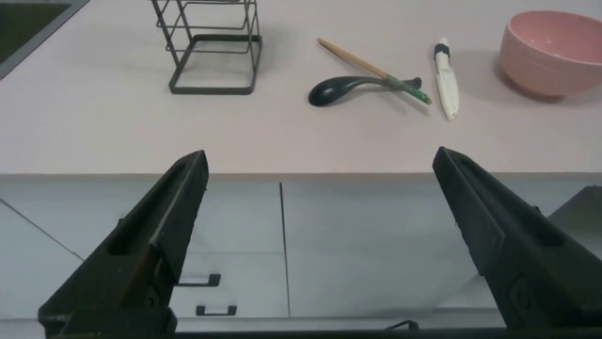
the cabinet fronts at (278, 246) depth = 49.8 cm.
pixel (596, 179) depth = 35.5 cm.
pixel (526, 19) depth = 44.5 cm.
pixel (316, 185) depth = 35.8 cm.
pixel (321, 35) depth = 53.0 cm.
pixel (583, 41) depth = 43.2 cm.
